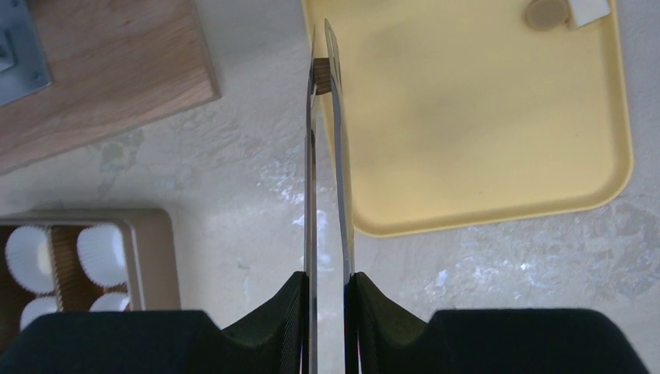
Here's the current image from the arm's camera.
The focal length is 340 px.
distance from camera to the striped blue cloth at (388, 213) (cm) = Striped blue cloth not visible.
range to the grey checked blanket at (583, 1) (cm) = No grey checked blanket in this image.
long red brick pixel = Can't see any long red brick.
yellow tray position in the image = (482, 117)
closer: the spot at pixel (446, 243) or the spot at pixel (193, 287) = spot at pixel (446, 243)
